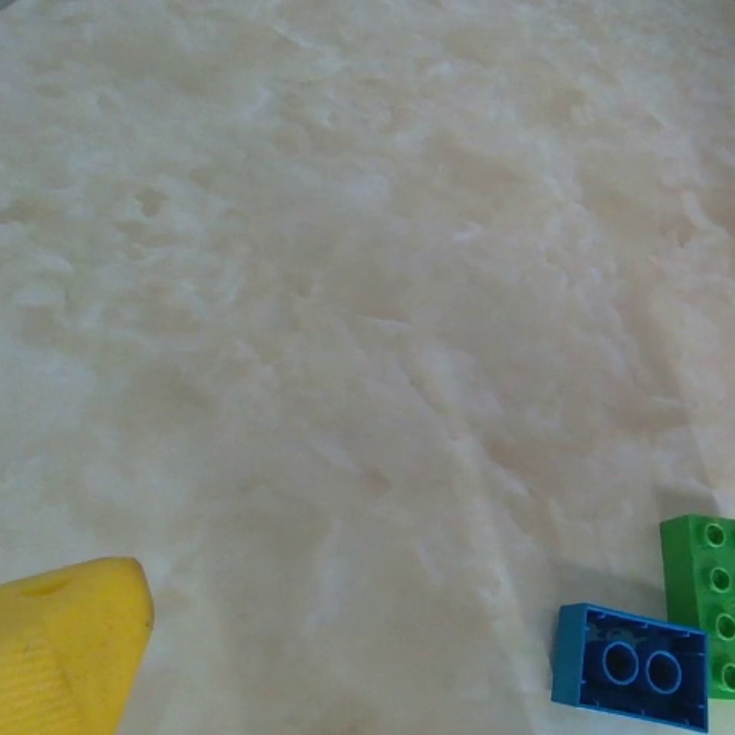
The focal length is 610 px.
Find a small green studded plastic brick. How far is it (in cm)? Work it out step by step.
Pixel: (711, 555)
Edge pixels: (710, 517), (716, 698)
Apparent span = √((716 − 710)² + (698 − 517)²) = 181 px
Physical span ≈ 6.1 cm
Distance from the camera = focal length × physical span / apparent span = 610 × 6.1 / 181 = 20.6 cm
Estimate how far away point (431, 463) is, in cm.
23.2
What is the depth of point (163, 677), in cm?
18.2
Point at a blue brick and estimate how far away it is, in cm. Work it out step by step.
Pixel: (627, 665)
Edge pixels: (554, 649), (706, 680)
Apparent span = √((706 − 554)² + (680 − 649)²) = 155 px
Physical span ≈ 5.1 cm
Distance from the camera = focal length × physical span / apparent span = 610 × 5.1 / 155 = 20.1 cm
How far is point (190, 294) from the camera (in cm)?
23.4
